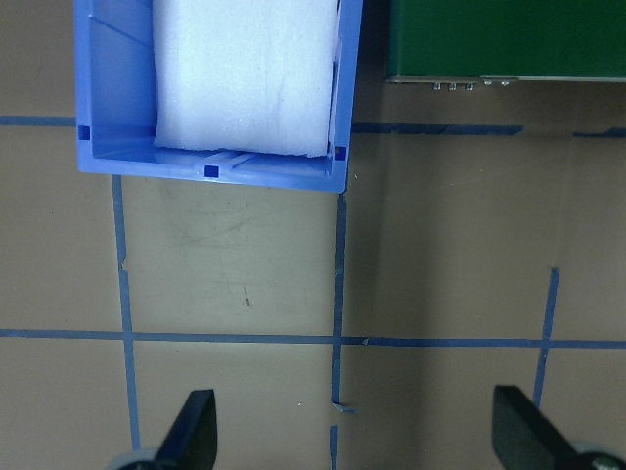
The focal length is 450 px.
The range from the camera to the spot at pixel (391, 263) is 50.3 cm.
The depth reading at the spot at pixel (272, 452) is 55.9 cm.
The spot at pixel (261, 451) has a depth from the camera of 55.9 cm.
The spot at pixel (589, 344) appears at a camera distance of 52.6 cm.
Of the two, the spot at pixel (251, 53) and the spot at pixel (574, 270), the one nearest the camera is the spot at pixel (251, 53).
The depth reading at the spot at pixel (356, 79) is 45.7 cm.
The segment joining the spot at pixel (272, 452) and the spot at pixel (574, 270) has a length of 41.5 cm.
